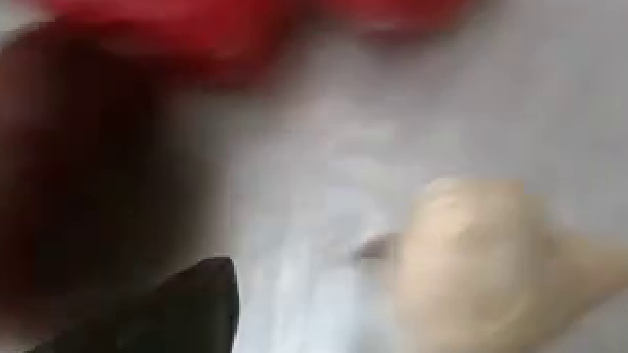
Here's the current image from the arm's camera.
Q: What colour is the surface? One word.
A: Grey
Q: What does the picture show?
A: A very blurry close-up shows a beige object on a pale grey surface, with red shapes at the top and dark shapes on the left.
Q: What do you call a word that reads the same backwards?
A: A palindrome
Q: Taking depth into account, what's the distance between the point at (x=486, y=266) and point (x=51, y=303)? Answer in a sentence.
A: I get 9.6cm.
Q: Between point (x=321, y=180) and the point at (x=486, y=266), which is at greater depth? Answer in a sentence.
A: I'd go with point (x=321, y=180).
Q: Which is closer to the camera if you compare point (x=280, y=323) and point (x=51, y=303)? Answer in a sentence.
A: That's point (x=51, y=303).
